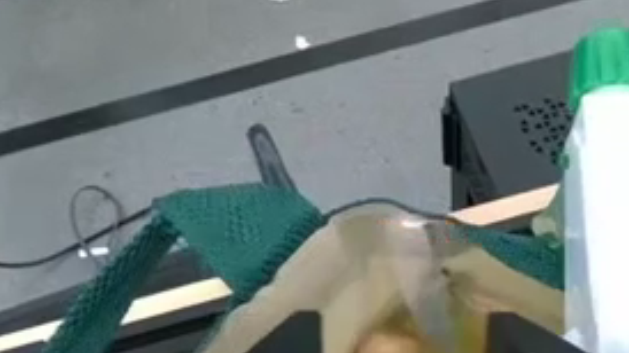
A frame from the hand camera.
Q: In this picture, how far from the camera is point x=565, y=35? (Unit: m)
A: 1.56 meters.
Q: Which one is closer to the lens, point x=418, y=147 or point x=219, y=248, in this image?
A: Point x=219, y=248.
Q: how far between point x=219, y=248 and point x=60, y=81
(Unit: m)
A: 1.68 meters.
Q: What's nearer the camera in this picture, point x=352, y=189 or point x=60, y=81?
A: Point x=352, y=189.
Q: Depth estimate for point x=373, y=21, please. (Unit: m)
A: 1.68 meters.
